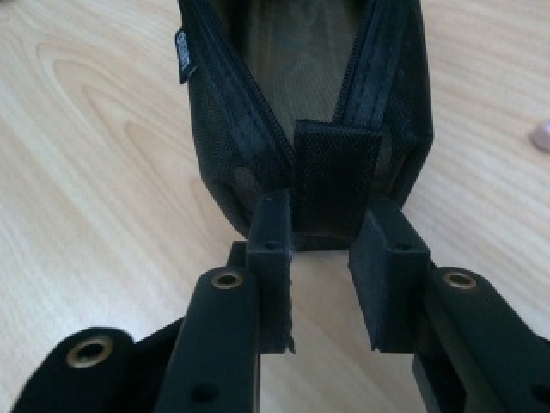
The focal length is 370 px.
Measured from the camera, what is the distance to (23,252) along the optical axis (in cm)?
17.1

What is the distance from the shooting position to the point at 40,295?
0.521 feet

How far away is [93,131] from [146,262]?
0.300ft

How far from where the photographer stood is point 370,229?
0.085 m

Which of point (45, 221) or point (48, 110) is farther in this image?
point (48, 110)

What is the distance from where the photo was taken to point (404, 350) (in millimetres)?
80

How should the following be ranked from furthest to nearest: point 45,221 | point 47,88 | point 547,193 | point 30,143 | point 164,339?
point 47,88
point 30,143
point 45,221
point 547,193
point 164,339

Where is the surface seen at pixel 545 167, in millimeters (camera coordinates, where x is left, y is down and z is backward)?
(-116, -17, -155)

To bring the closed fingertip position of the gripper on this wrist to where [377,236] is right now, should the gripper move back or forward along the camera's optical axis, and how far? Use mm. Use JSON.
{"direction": "back", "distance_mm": 32}

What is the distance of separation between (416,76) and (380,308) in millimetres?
61

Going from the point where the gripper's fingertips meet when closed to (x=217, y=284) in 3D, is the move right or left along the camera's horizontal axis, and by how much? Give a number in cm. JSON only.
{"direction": "left", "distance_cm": 2.3}

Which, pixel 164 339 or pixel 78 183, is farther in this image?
pixel 78 183

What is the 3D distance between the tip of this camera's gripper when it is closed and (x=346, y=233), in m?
0.023

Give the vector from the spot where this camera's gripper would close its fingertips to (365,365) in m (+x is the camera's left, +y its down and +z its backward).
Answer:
(-0.019, 0.048, -0.014)

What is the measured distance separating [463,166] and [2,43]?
30.9 centimetres

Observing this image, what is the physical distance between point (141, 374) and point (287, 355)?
0.255ft

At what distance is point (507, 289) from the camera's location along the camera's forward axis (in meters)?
0.132

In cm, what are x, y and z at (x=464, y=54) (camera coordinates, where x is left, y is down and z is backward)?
(-10.2, -8.2, -19.7)

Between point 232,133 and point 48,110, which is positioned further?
point 48,110

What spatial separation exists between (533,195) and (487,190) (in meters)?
0.018

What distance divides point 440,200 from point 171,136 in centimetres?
13.4

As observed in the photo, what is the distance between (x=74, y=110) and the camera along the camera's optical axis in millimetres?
218

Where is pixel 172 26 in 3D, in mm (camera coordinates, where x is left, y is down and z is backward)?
(67, -119, -247)

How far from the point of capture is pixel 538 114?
17.0 cm

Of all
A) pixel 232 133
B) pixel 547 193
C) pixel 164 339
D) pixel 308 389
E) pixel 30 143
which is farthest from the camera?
pixel 30 143

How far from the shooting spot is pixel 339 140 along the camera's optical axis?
3.07 inches

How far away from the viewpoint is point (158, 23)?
0.828 ft
